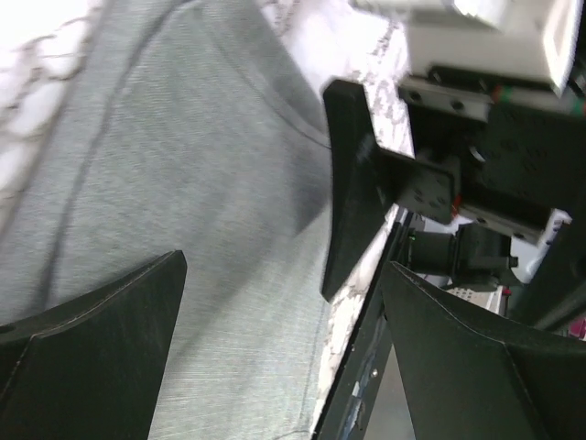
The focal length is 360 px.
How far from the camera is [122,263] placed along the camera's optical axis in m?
0.148

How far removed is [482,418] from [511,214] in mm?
144

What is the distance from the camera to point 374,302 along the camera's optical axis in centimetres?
43.9

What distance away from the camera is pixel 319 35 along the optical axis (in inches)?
10.83

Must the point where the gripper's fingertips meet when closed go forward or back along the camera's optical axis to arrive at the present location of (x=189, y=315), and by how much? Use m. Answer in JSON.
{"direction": "forward", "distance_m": 0.032}

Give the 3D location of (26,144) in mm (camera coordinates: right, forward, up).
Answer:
(-88, 116, 26)

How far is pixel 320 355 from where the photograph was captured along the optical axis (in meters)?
0.320

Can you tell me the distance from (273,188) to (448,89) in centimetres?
12.4

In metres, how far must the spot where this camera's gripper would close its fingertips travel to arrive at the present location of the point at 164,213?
0.061

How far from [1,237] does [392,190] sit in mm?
189

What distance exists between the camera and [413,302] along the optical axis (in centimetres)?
10.9

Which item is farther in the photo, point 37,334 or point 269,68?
point 269,68

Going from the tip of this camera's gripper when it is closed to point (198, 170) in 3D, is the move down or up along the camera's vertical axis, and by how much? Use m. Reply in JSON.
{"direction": "up", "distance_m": 0.046}

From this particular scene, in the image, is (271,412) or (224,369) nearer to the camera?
(224,369)

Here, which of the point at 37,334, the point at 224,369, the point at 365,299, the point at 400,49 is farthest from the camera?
the point at 400,49

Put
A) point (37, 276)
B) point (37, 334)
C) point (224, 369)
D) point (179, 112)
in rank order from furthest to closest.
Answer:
1. point (224, 369)
2. point (179, 112)
3. point (37, 276)
4. point (37, 334)

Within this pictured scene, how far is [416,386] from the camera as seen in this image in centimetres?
10.7

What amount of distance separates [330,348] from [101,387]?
0.879ft

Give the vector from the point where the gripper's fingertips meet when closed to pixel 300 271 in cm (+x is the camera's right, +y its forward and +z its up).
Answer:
(1.1, 12.8, -1.8)

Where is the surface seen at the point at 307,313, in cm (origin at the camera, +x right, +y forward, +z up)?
(1.0, 29.1, -7.3)

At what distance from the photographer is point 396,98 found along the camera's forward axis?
44.8cm

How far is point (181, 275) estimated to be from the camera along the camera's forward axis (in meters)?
0.159

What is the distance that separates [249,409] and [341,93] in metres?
0.199

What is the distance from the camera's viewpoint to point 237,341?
21.7cm

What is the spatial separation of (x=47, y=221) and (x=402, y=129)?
44.5 cm

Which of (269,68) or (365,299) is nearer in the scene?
(269,68)

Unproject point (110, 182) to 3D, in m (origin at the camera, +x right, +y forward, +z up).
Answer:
(-0.074, 0.142, 0.016)
